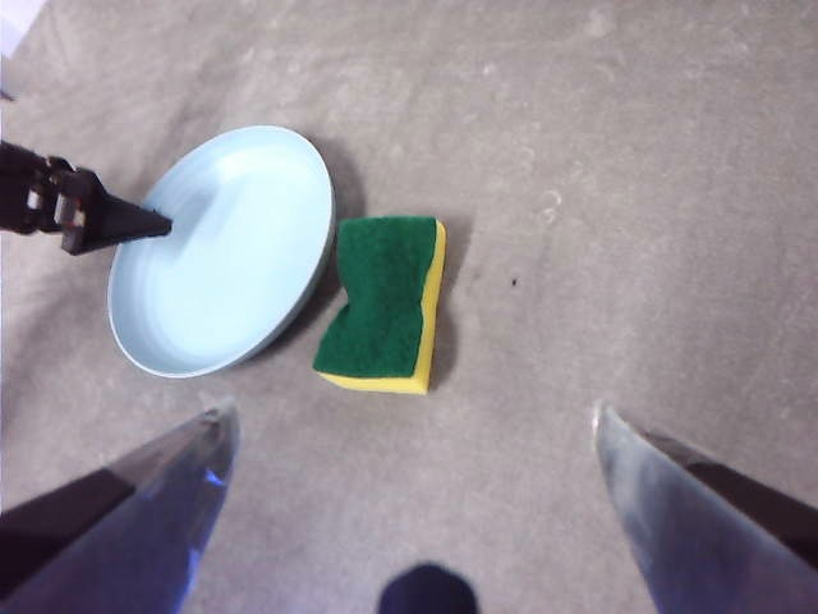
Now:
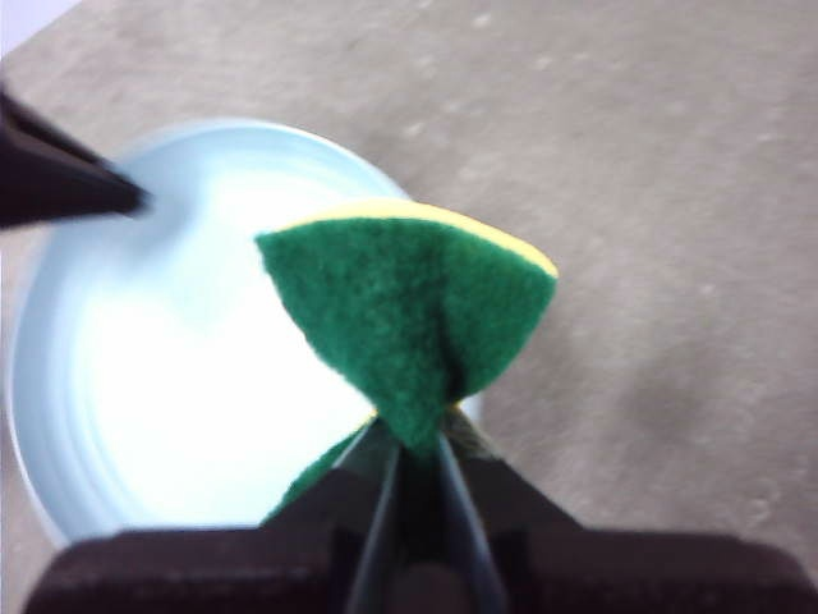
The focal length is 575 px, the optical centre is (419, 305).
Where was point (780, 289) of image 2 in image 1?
[546, 37]
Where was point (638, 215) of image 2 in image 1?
[428, 35]
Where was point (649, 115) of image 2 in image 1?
out of view
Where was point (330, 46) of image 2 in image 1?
[175, 24]
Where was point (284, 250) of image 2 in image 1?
moved
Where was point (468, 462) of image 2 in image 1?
on the gripper
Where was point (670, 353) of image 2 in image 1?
[468, 129]
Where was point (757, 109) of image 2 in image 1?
out of view
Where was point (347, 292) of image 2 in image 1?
moved
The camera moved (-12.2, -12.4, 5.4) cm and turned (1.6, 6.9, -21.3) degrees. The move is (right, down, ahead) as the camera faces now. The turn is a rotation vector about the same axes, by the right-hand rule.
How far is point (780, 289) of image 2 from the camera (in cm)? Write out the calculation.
Match in image 1: (546, 37)
Lens distortion: small
Corrected for the turn = (546, 37) rotated by (-1.6, -6.9, 21.3) degrees = (557, 112)
Shift in x = 557 - 780 = -223 px
Pixels from centre = 557 - 419 = 138 px
Depth = (focal length * move right - pixels from centre * move ahead) / shift = (575 * (-12.2) - 138 * 5.4) / (-223) = (-7015 - 745.2) / (-223) = -7760.2 / (-223) = 34.8 cm
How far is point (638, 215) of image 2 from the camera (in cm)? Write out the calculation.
Match in image 1: (428, 35)
Lens distortion: small
Corrected for the turn = (428, 35) rotated by (-1.6, -6.9, 21.3) degrees = (454, 64)
Shift in x = 454 - 638 = -184 px
Pixels from centre = 454 - 419 = 35 px
Depth = (focal length * move right - pixels from centre * move ahead) / shift = (575 * (-12.2) - 35 * 5.4) / (-184) = (-7015 - 189) / (-184) = -7204 / (-184) = 39.2 cm
